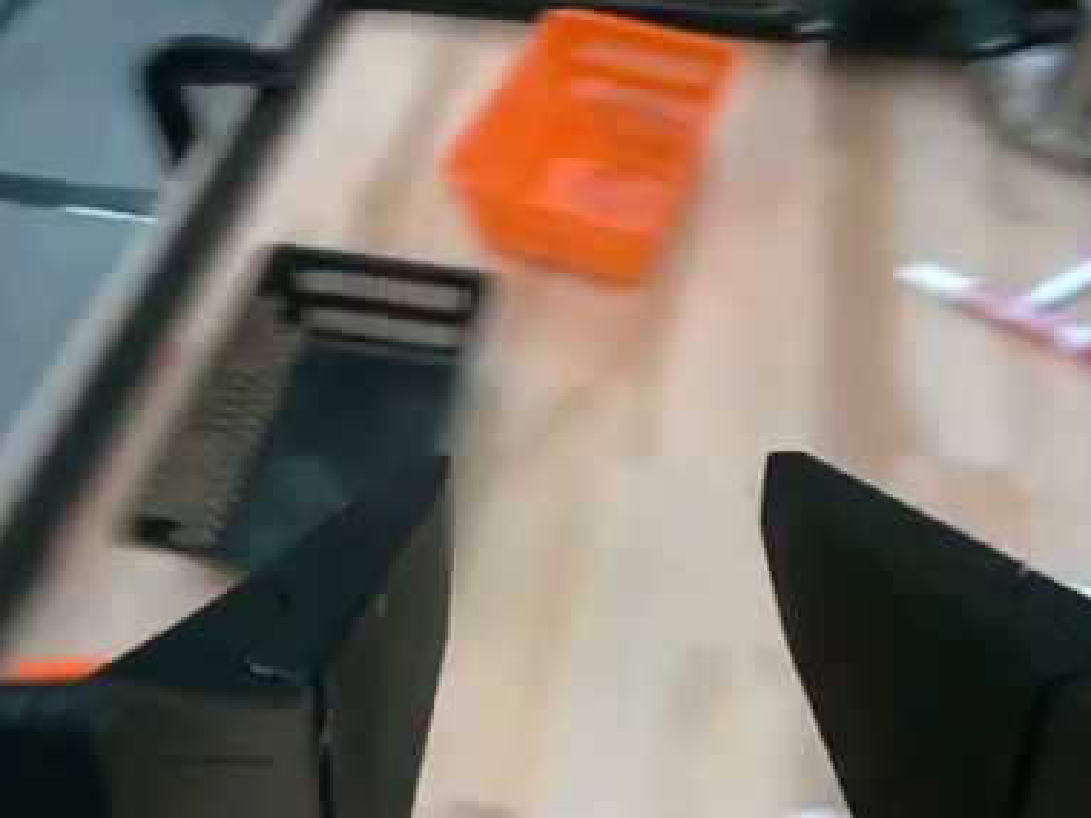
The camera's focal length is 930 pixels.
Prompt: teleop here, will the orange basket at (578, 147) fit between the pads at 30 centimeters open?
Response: yes

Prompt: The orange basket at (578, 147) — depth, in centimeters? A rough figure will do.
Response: That's 54 centimeters.

